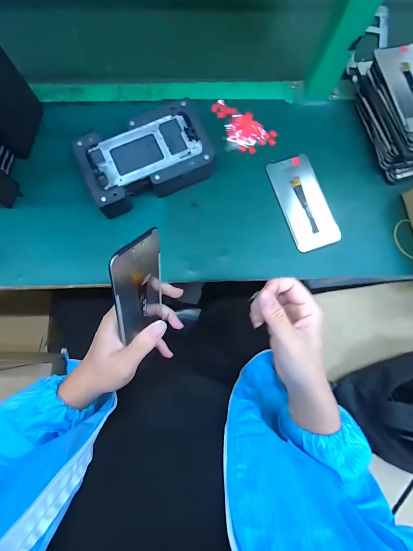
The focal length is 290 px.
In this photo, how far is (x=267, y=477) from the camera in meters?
0.234

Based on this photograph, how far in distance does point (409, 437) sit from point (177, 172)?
0.500 metres

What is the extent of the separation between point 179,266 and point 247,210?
14.0 cm

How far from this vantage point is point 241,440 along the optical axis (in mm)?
273

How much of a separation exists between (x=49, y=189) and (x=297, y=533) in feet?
1.670

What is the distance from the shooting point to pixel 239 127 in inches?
18.60

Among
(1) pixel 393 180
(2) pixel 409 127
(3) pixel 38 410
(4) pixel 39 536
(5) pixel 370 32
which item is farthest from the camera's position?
(5) pixel 370 32

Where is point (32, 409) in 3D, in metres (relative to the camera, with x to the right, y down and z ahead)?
(-0.188, 0.145, 0.311)

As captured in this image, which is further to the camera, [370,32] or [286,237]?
[370,32]

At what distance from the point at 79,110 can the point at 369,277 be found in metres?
0.556

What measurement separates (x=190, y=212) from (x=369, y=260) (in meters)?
0.299

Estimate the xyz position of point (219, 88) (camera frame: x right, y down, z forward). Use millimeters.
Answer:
(22, -319, 489)

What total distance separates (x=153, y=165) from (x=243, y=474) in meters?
0.386

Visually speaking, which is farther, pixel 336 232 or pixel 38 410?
pixel 336 232

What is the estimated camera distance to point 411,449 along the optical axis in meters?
0.424

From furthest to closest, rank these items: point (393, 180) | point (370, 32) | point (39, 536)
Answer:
point (370, 32)
point (393, 180)
point (39, 536)

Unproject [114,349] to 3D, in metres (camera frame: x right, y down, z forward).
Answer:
(-0.099, 0.080, 0.308)

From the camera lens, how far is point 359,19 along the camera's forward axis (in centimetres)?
36.2

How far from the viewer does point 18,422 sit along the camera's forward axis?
302 millimetres

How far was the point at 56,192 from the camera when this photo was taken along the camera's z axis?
45.4 centimetres

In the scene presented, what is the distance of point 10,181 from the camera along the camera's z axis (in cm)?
43.2

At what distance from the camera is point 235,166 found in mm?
466

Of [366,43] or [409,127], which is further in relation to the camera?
[366,43]
